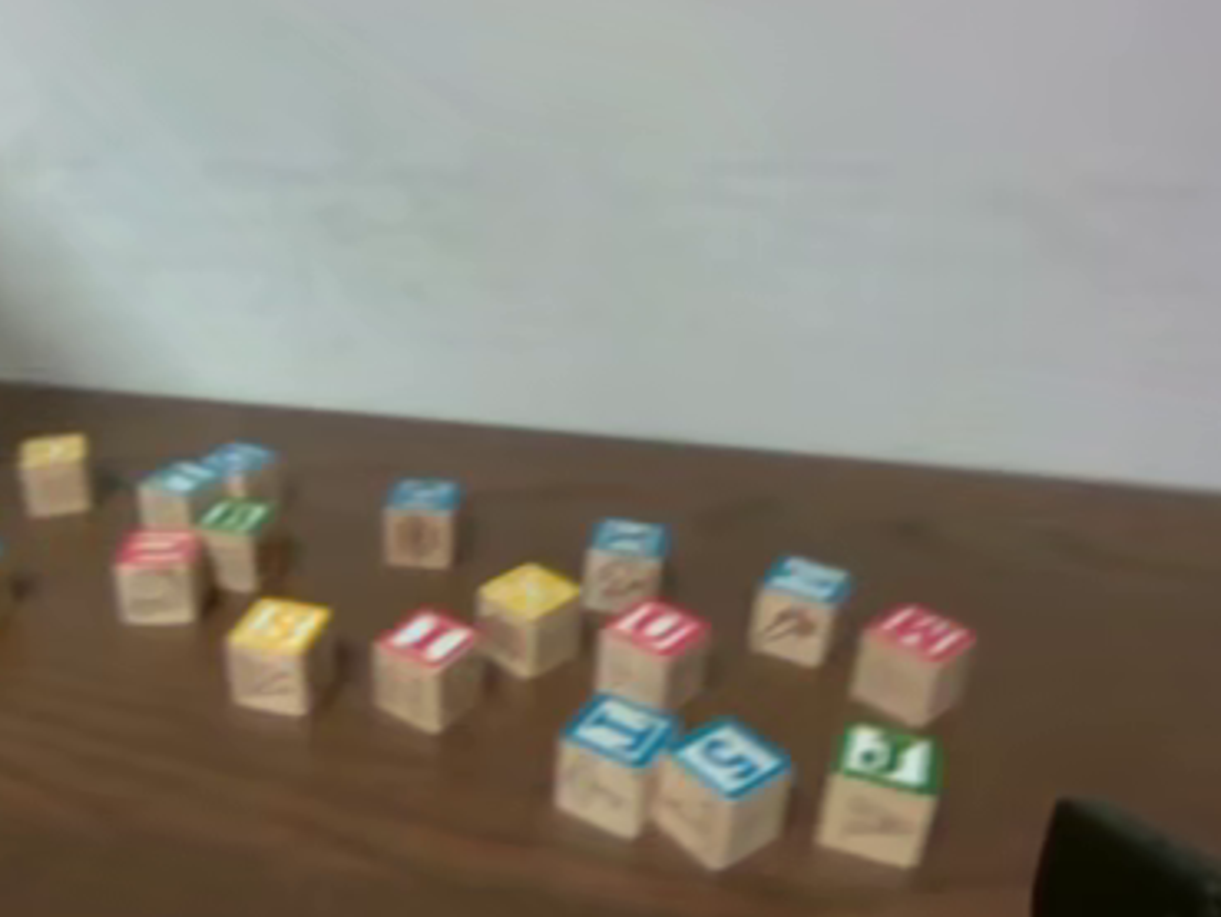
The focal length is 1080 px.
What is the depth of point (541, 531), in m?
0.532
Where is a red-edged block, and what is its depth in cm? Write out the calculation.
Location: (653, 640)
Opposite edges: (600, 637), (704, 670)
Span in the image = √((704 − 600)² + (670 − 637)²) = 109 px
Real span ≈ 4.1 cm
Distance from the camera = focal length × real span ÷ span in the image = 1080 × 4.1 ÷ 109 = 40.6 cm
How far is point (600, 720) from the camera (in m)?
0.357
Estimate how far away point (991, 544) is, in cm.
52.0
